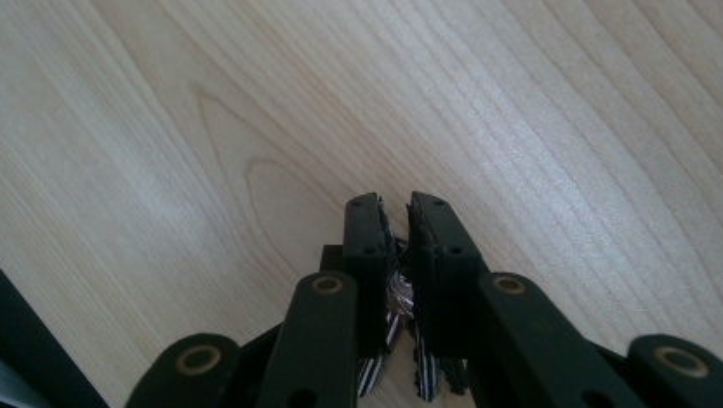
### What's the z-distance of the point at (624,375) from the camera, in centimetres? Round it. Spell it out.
six centimetres

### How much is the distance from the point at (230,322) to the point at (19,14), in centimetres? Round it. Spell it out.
thirteen centimetres

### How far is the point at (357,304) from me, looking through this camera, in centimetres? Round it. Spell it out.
seven centimetres

